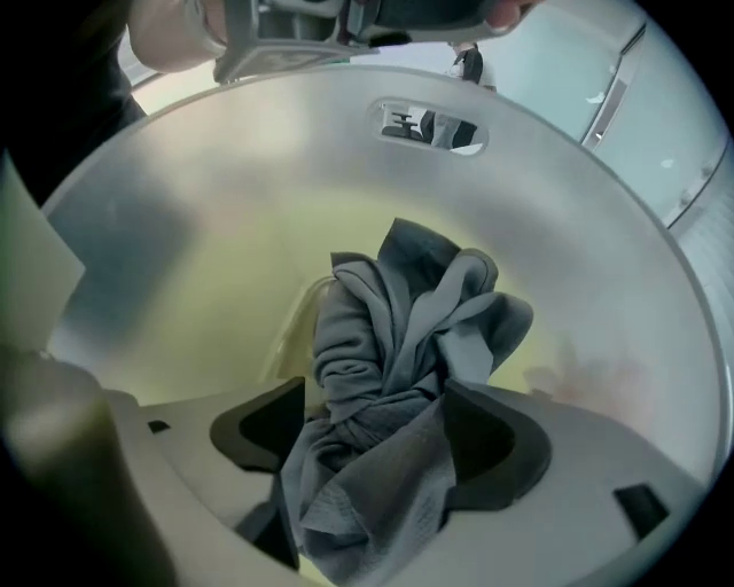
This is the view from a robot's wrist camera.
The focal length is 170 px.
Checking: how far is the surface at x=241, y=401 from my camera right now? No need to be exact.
0.05 metres.
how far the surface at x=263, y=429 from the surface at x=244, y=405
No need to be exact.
0.01 metres.
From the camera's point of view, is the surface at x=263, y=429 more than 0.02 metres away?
Yes.
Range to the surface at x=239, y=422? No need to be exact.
0.04 metres.
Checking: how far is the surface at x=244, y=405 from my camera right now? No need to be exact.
0.05 metres.
